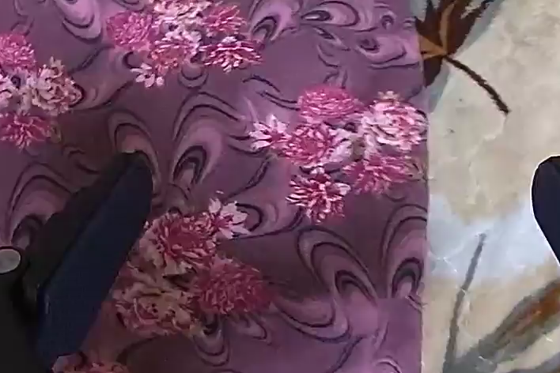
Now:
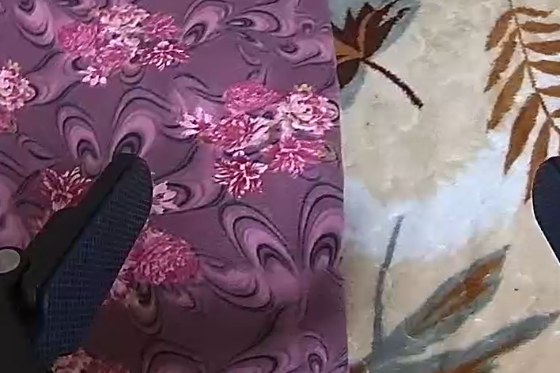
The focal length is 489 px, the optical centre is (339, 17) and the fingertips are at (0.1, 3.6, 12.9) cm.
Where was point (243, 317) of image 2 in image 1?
[317, 347]
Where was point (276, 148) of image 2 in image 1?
[359, 166]
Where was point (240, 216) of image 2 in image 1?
[319, 242]
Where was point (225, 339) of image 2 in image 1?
[297, 368]
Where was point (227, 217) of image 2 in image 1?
[305, 243]
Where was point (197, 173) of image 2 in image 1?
[269, 192]
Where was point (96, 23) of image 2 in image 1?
[149, 12]
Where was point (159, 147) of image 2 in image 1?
[227, 162]
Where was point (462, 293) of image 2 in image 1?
[536, 313]
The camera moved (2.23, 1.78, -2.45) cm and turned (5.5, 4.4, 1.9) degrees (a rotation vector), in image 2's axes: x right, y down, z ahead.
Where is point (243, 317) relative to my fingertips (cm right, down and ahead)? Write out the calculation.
Match in image 1: (317, 347)
Lens distortion: too large to triangulate
Depth ~ 15.8 cm
Right of the camera ~ -3.7 cm
Down from the camera ~ 11.4 cm
Offset = (right, down, depth) - fingertips = (-3.7, 11.4, 15.8) - (0.1, 3.6, 12.9) = (-3.8, 7.8, 2.9) cm
Between the fingers? no
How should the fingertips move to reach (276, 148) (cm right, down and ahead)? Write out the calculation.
Match in image 1: (359, 166)
Lens distortion: small
Corrected for the turn = (359, 166) rotated by (-5.5, -4.4, -1.9) degrees = (327, 219)
Disparity in y = 219 - 148 = 71 px
Pixels from centre = 219 - 17 = 202 px
Depth = (focal length * move down - pixels from centre * move ahead) / disparity = (489 * 1.78 - 202 * (-2.45)) / 71 = (870.42 - (-494.9)) / 71 = 1365.32 / 71 = 19.2 cm
Right of the camera ~ -2.6 cm
Down from the camera ~ 5.3 cm
Offset = (right, down, depth) - fingertips = (-2.6, 5.3, 19.2) - (0.1, 3.6, 12.9) = (-2.7, 1.7, 6.3) cm
Between the fingers? no
